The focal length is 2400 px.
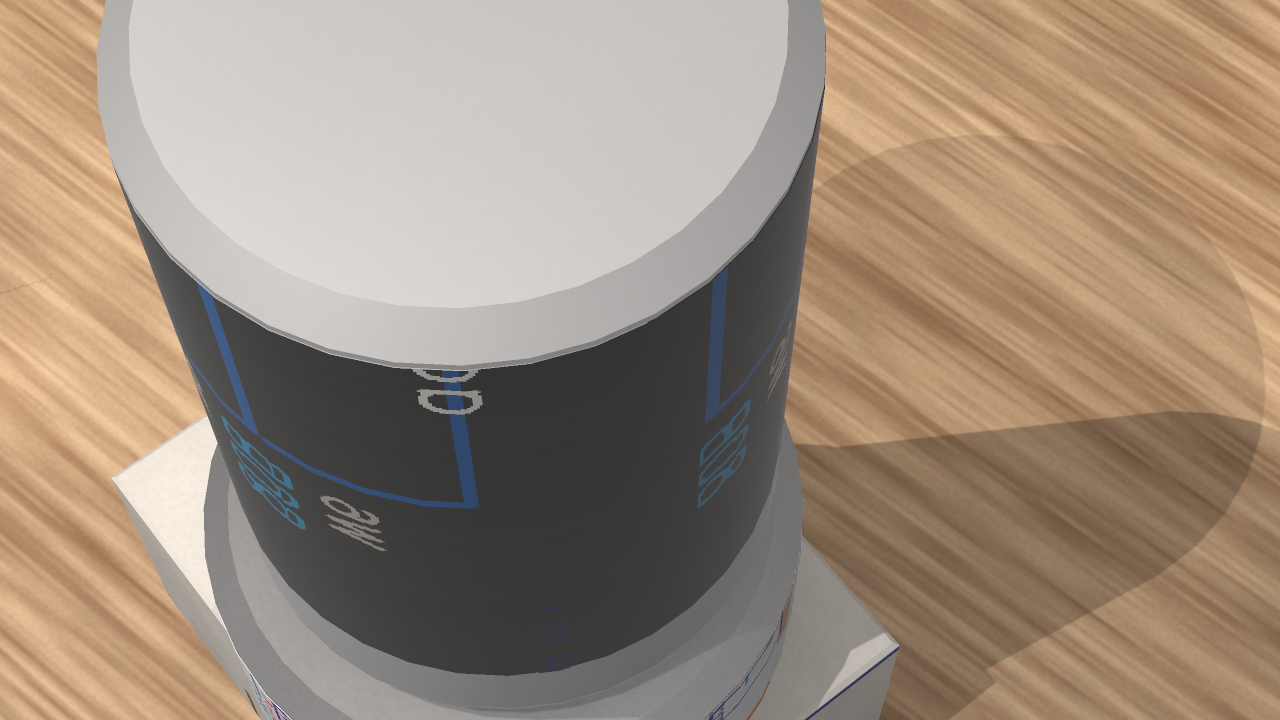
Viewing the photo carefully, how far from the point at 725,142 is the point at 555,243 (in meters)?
0.02

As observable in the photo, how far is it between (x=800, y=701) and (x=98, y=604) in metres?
0.14

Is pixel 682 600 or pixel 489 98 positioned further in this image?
pixel 682 600

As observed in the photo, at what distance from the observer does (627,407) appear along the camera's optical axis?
0.24 metres

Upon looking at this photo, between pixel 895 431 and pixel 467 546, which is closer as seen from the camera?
pixel 467 546

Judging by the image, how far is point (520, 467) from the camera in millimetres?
249

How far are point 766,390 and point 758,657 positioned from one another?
0.07m

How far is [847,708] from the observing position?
0.37 m

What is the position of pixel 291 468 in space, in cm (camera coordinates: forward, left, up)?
(26.3, 3.8, -1.2)

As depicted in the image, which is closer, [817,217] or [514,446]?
[514,446]

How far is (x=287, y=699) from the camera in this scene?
1.068ft

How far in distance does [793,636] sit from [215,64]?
159 mm

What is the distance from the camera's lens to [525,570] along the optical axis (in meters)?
0.27

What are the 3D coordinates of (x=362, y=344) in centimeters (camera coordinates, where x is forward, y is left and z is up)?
(22.7, 2.6, 0.1)

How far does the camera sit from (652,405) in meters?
0.25

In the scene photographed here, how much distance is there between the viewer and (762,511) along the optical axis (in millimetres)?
316

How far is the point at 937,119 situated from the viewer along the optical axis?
0.47 m

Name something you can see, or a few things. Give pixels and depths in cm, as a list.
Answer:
- can [482,307]: 22.5 cm
